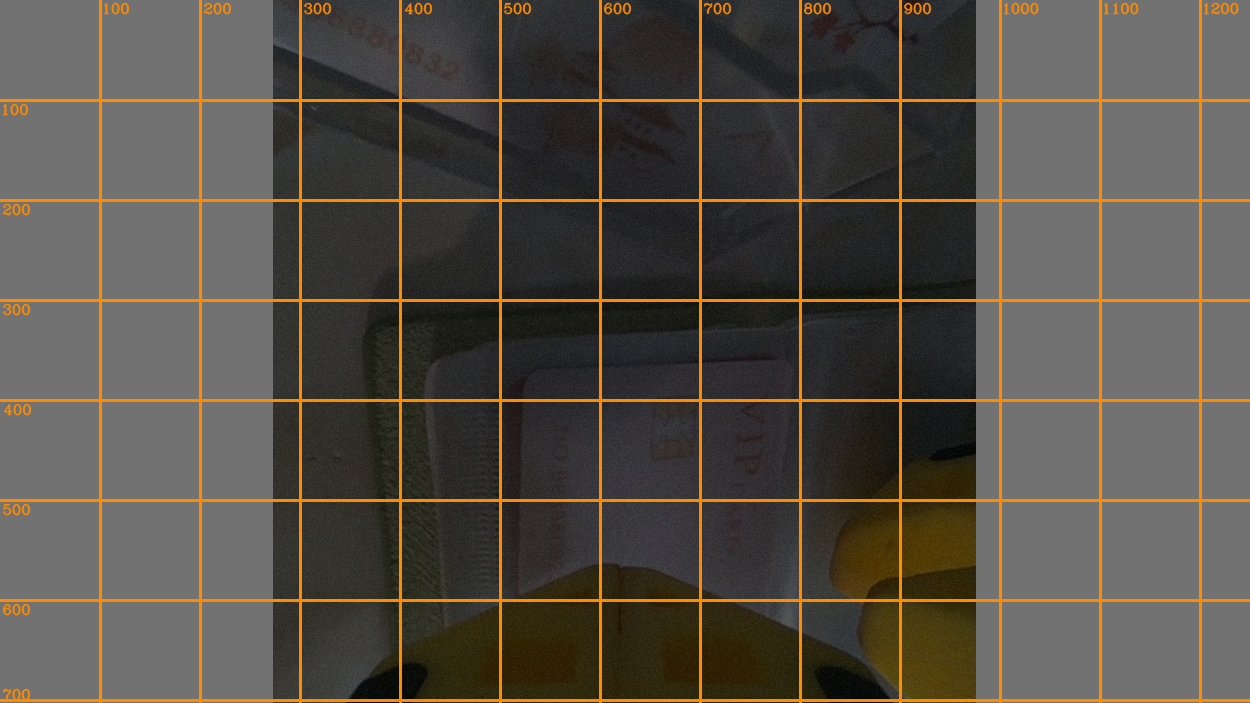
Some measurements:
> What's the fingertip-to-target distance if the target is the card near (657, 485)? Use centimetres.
Approximately 2.8 centimetres.
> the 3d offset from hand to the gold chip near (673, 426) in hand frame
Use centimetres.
Move the gripper 1.0 centimetres right, 1.1 centimetres up and 3.2 centimetres forward.
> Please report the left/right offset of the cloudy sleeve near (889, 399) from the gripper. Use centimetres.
My estimate is 7.3 centimetres right.
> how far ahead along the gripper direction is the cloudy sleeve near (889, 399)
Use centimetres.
Close to 8.0 centimetres.
